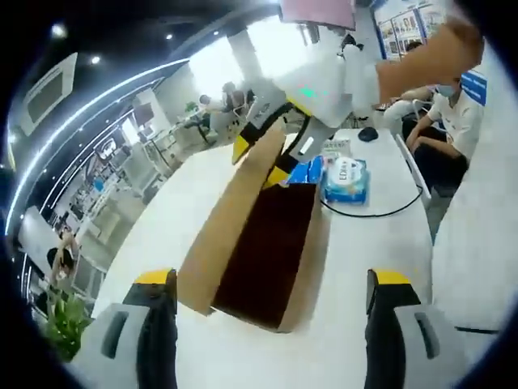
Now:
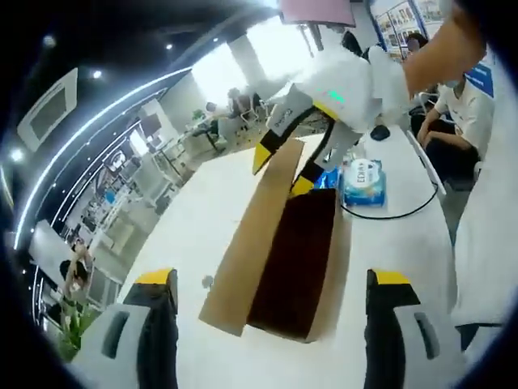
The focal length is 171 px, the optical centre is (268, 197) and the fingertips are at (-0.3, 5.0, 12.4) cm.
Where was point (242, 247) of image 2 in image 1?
[212, 233]
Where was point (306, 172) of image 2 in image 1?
[280, 163]
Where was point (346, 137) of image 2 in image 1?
[321, 132]
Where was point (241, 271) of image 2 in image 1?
[210, 255]
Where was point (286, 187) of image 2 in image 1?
[261, 177]
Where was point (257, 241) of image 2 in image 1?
[229, 227]
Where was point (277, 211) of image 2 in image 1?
[251, 199]
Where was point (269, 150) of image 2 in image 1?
[247, 141]
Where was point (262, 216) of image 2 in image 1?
[236, 204]
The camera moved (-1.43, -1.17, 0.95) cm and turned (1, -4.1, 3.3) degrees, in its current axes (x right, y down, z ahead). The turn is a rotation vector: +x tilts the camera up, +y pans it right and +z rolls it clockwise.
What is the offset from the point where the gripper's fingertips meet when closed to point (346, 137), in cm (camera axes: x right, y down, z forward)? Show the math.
Match in image 1: (321, 132)
Lens distortion: too large to triangulate
Estimated depth ≈ 16.3 cm
Right of the camera ≈ 8.3 cm
Down from the camera ≈ -6.4 cm
From the fingertips = (right, down, depth) − fingertips = (8.3, -6.4, 16.3) − (-0.3, 5.0, 12.4) = (8.6, -11.4, 3.9) cm
If I closed now, would that point be between the fingertips? no
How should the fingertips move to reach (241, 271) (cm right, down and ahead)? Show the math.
Match in image 1: (210, 255)
Lens distortion: too large to triangulate
Estimated depth ≈ 14.8 cm
Right of the camera ≈ -2.5 cm
Down from the camera ≈ 7.0 cm
From the fingertips = (right, down, depth) − fingertips = (-2.5, 7.0, 14.8) − (-0.3, 5.0, 12.4) = (-2.2, 2.0, 2.4) cm
If I closed now, would that point be between the fingertips? no
